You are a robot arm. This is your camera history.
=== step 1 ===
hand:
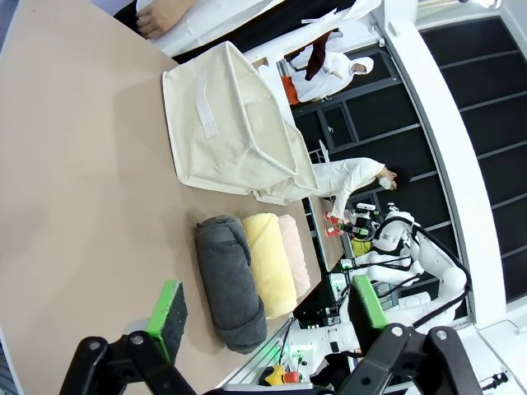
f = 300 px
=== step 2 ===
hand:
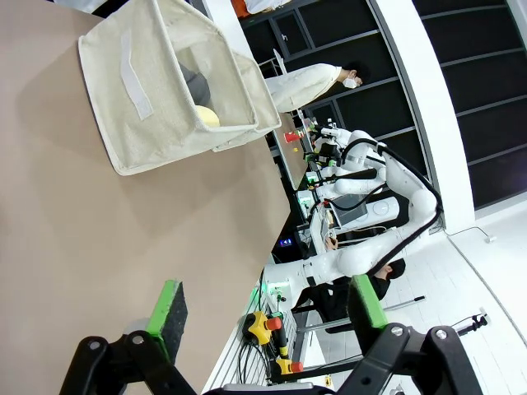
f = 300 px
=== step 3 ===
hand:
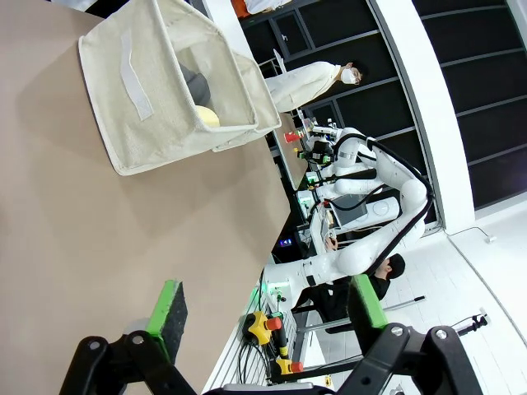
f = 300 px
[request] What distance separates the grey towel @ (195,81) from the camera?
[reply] 50.3 centimetres
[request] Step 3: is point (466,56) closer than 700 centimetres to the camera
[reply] yes
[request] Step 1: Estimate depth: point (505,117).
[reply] 321.4 centimetres
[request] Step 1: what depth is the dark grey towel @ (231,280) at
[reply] 41.3 centimetres
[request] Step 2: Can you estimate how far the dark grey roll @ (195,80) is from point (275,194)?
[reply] 61.1 centimetres
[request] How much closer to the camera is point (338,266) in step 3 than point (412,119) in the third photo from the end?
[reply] 301.8 centimetres
